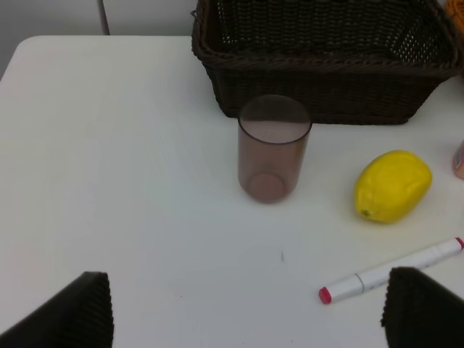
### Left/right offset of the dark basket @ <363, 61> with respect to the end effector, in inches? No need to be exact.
For the dark basket @ <363, 61>: 5 in right.

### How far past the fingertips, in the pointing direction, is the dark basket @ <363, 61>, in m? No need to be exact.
The dark basket @ <363, 61>: 0.36 m.

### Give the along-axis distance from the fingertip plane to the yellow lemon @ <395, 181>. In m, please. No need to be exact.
0.27 m along the approach axis.

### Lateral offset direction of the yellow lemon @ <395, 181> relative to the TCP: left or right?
It's right for the yellow lemon @ <395, 181>.

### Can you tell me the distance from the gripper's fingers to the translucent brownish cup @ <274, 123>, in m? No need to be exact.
roughly 0.29 m

